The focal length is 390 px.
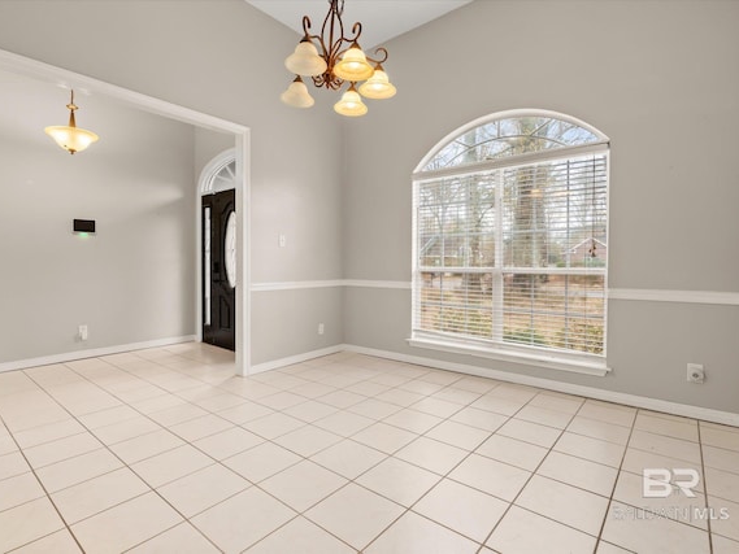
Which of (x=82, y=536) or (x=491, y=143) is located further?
(x=491, y=143)

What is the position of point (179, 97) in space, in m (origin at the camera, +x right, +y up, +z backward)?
(-1.65, 1.55, -3.31)

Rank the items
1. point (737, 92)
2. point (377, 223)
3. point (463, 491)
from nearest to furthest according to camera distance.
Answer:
1. point (463, 491)
2. point (737, 92)
3. point (377, 223)

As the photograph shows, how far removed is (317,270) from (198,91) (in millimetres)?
2208

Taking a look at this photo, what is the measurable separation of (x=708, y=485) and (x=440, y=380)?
204 centimetres

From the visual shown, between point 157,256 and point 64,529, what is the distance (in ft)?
13.9

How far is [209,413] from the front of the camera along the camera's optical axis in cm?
291

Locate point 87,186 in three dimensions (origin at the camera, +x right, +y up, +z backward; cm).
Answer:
(-342, 110, -459)

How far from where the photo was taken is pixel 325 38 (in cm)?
440

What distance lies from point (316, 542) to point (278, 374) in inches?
98.7

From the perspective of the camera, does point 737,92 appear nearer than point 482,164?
Yes

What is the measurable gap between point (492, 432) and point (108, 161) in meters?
5.25

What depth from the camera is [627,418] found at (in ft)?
9.49

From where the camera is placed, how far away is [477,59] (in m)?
3.84

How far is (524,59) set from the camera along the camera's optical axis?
355 cm

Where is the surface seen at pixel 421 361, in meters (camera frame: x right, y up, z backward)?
(0.57, -0.94, -4.33)

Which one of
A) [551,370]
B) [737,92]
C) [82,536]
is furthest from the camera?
[551,370]

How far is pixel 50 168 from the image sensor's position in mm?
4284

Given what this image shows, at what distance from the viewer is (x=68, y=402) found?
3.10 m

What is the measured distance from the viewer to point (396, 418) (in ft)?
9.38

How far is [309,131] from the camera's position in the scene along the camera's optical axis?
178 inches

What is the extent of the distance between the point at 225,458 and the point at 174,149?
4.73 m

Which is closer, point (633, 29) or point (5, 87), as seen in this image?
point (633, 29)
